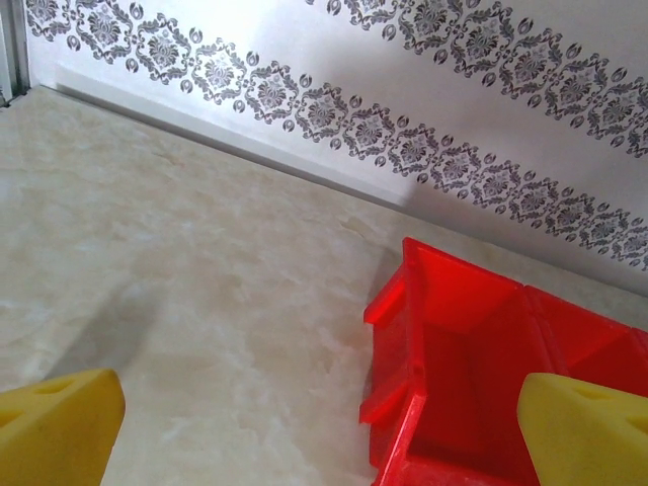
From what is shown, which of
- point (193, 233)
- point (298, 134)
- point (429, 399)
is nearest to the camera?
point (429, 399)

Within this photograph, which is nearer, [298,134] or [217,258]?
[217,258]

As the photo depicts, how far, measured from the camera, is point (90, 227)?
1.040 feet

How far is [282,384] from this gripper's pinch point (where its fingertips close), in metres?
0.20

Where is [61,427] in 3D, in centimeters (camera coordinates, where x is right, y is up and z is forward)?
(-4.8, -3.4, 7.3)

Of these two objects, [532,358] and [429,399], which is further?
[429,399]

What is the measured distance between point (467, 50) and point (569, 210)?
0.873 feet

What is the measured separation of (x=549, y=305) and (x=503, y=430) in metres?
0.12

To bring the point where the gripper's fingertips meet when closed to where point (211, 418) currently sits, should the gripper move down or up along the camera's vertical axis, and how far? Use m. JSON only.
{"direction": "down", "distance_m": 0.075}

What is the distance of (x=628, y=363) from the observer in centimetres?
34.1

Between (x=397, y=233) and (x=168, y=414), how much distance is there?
0.32 m

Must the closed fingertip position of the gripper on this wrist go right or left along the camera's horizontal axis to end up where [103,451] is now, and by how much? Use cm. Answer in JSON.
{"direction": "left", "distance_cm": 4.8}

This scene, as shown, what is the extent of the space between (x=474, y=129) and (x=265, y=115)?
0.790 ft

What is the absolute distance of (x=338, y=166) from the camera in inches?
19.59

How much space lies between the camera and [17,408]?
0.07m

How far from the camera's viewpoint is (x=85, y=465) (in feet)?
0.27

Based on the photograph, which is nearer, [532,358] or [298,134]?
[532,358]

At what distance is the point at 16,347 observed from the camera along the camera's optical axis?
237mm

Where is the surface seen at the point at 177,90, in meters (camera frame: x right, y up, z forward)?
(-0.156, 0.174, 0.442)

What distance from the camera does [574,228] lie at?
54.1 centimetres

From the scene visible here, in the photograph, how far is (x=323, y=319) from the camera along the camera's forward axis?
34.2cm

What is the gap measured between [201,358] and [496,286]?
246 millimetres

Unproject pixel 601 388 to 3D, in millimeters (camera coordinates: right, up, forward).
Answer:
(59, -29, 81)

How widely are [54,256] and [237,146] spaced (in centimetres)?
25.4

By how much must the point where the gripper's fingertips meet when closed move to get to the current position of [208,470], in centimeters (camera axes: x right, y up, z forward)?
(-6.5, -9.7, 13.7)

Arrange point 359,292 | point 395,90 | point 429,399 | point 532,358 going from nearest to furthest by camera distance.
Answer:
point 532,358 < point 429,399 < point 359,292 < point 395,90

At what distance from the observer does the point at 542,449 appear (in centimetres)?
8.5
